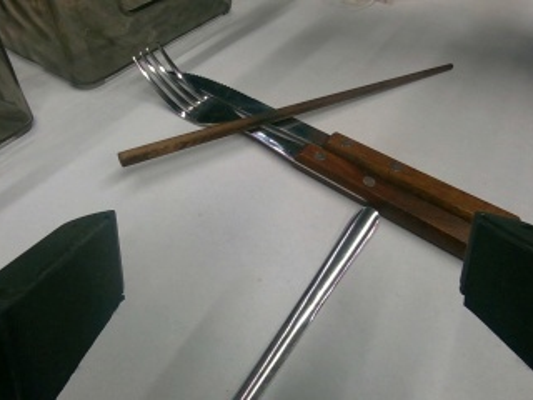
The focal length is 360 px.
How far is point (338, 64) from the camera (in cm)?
25.6
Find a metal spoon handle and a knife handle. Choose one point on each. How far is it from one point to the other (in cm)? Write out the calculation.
Metal spoon handle: pixel (360, 229), depth ~ 16.3 cm
Knife handle: pixel (435, 224), depth ~ 15.7 cm
Gap across the image ~ 3.2 cm
Depth gap = 16.3 - 15.7 = 0.6 cm
Total distance = sqrt(gap across the image**2 + depth gap**2) = sqrt(3.2**2 + 0.6**2) = 3.3 cm
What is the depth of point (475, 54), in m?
0.293
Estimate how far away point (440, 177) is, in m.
0.193
